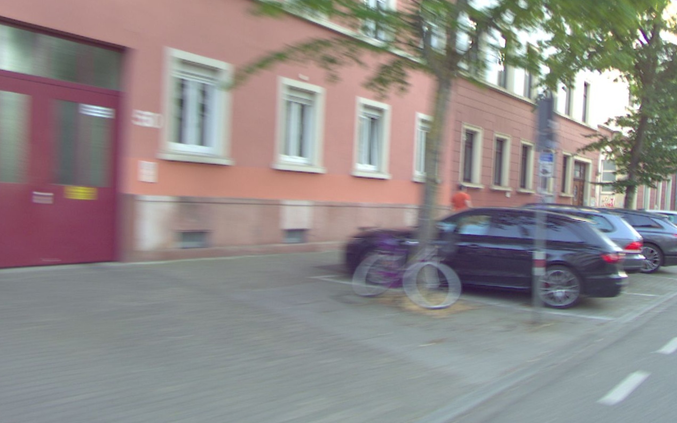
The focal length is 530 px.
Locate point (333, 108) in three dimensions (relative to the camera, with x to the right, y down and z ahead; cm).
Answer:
(-11, -235, 1254)

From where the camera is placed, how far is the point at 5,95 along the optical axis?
7889 mm

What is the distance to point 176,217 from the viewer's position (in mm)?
9756

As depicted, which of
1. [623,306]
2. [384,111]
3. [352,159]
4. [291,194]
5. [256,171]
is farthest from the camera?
[384,111]

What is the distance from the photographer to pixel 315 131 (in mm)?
12190

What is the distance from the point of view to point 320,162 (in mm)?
12374

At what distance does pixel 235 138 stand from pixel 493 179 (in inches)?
431

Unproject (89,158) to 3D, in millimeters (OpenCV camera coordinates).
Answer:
(-4608, -952, 10004)

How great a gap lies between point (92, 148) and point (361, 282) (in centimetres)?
561

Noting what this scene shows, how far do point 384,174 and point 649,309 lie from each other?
7.29 metres

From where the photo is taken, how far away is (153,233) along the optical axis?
9.45 meters

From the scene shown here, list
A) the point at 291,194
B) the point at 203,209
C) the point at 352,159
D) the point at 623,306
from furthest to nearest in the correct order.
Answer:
1. the point at 352,159
2. the point at 291,194
3. the point at 203,209
4. the point at 623,306

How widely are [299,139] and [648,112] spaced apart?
34.2 feet

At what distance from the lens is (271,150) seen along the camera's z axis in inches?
444

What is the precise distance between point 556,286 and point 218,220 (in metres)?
6.22

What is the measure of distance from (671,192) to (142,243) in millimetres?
42016

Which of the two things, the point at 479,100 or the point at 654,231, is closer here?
the point at 654,231

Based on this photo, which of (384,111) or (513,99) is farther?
(513,99)

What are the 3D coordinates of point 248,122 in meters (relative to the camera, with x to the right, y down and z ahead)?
(-1.81, -1.73, 10.75)

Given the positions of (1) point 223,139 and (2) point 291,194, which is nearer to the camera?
(1) point 223,139

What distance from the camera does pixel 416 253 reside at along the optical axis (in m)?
7.42

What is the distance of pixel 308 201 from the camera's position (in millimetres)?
12122

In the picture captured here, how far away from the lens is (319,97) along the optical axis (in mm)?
12176
